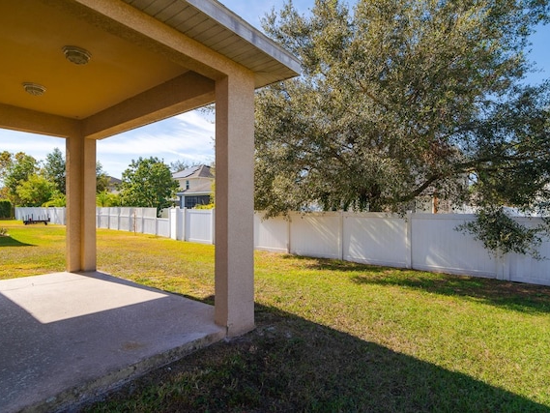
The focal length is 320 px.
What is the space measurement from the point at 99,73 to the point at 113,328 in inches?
123

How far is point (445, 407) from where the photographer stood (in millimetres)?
2461

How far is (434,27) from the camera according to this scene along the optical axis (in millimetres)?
6465

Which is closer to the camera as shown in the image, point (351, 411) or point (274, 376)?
point (351, 411)

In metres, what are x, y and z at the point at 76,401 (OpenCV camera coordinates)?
(-1.47, 1.45, 2.38)

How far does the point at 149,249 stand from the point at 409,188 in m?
8.90

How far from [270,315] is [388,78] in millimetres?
5513

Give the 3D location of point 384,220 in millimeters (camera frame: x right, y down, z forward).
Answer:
(2895, 359, 8324)

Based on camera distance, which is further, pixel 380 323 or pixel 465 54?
pixel 465 54

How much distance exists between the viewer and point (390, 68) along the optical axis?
269 inches

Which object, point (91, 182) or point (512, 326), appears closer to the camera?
point (512, 326)

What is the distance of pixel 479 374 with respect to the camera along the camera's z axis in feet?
9.69

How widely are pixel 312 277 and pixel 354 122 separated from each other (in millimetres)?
3476

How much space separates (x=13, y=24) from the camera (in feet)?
9.85

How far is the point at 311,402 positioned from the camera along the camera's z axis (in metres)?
2.49

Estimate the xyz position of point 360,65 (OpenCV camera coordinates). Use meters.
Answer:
(1.81, -2.98, 6.67)

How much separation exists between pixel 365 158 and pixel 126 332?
5.43 metres

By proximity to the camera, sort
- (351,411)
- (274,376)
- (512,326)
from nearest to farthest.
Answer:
(351,411) → (274,376) → (512,326)

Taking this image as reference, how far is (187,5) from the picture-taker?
2.64 meters

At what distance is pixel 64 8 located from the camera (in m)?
2.34

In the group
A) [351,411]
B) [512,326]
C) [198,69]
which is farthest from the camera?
[512,326]

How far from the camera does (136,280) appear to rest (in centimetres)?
645

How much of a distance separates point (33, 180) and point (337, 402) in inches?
1489
